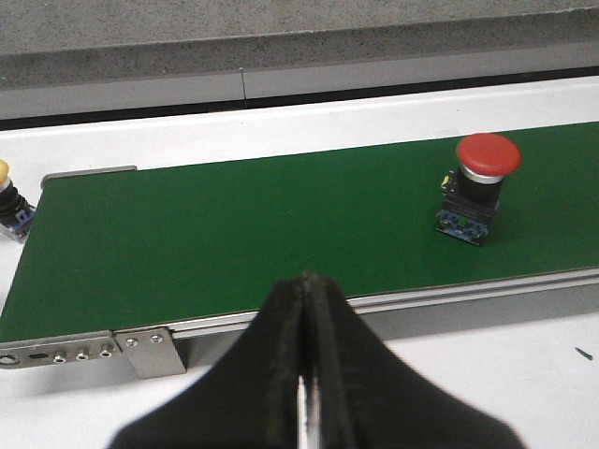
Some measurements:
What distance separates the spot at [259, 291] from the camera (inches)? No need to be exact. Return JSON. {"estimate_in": 12}
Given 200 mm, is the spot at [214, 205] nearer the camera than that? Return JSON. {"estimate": false}
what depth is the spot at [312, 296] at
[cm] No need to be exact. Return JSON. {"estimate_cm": 11}
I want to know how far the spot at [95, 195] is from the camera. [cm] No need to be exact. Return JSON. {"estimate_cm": 37}
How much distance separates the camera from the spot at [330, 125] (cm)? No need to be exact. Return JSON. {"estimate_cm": 53}
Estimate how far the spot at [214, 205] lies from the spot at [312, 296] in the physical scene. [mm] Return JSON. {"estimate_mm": 269}
